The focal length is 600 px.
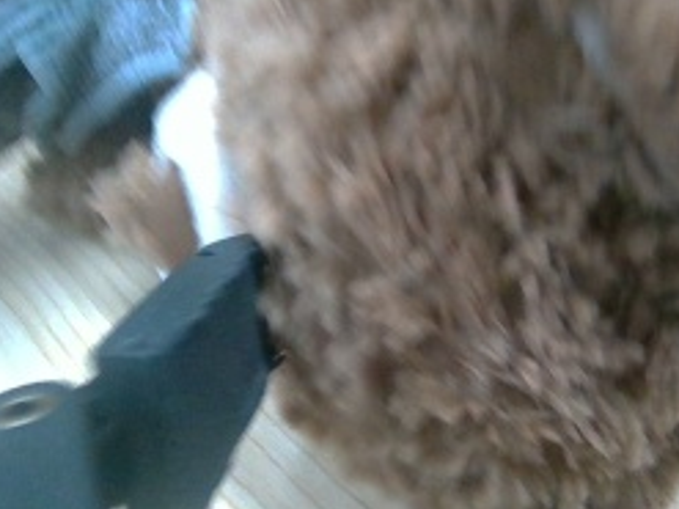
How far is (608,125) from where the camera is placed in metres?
0.07

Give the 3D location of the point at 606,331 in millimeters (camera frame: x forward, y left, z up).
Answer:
(75, -35, -10)

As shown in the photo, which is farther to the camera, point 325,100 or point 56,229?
point 56,229

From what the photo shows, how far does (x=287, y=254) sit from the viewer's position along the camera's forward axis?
88 mm

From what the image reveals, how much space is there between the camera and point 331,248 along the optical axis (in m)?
0.08

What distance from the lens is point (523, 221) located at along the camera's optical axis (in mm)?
74

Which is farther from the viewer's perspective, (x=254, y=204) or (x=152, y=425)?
(x=254, y=204)

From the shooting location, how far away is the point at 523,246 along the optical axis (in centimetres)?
7.4

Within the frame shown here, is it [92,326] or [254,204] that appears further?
[92,326]

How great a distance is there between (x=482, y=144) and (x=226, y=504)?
5.00 inches

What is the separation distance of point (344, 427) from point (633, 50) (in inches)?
2.52

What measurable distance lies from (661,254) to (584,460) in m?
0.03

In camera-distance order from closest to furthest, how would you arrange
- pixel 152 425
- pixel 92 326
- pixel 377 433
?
pixel 152 425, pixel 377 433, pixel 92 326

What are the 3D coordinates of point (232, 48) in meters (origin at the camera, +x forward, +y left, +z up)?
(0.086, 0.015, 0.029)

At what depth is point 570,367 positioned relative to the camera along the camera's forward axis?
0.08 metres

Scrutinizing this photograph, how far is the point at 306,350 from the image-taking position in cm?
8.9

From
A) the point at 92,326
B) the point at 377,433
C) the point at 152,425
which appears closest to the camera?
the point at 152,425

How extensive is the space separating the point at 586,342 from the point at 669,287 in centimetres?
1.3

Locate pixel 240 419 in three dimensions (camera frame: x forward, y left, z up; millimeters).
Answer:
(81, 12, -21)

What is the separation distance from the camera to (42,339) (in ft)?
0.76

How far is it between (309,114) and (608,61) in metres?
0.04

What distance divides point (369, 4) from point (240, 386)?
52mm

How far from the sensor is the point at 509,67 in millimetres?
69
